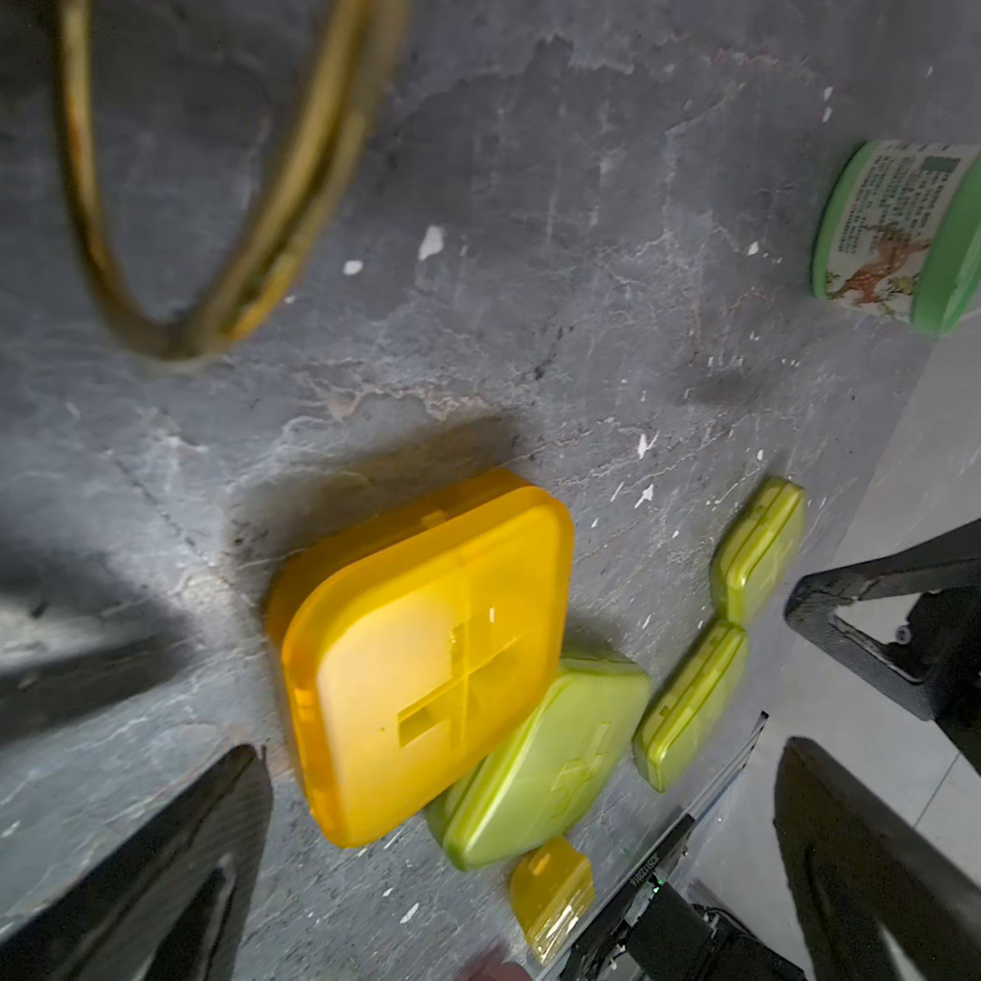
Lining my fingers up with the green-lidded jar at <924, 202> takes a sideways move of 14.5 cm right.
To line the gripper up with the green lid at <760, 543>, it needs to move 12.4 cm right.
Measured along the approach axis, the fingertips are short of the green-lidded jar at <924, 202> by 15.3 cm.
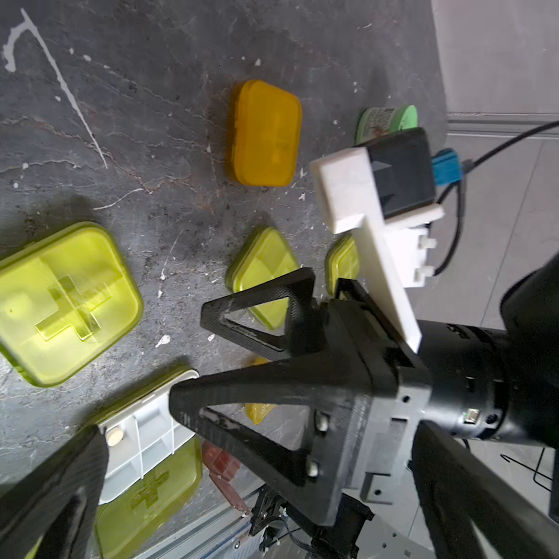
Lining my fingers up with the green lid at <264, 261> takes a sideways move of 0.6 cm right.
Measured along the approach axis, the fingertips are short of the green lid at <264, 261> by 19.0 cm.
